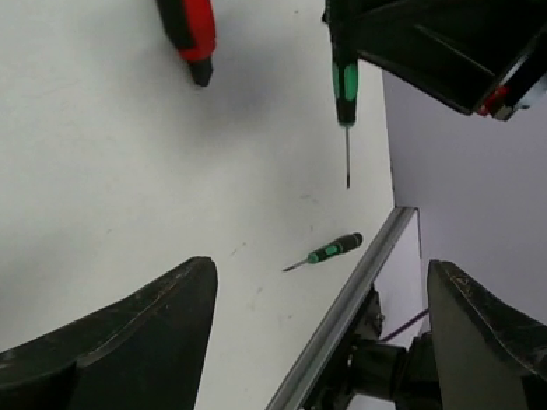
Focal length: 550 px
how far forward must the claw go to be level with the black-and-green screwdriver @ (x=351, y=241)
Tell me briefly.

The gripper's remaining advance to be level with the black-and-green screwdriver @ (x=351, y=241) is 27.0 centimetres.

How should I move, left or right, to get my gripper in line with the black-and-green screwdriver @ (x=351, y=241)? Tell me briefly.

Aligning the TCP with the black-and-green screwdriver @ (x=351, y=241) requires a shift to the right.

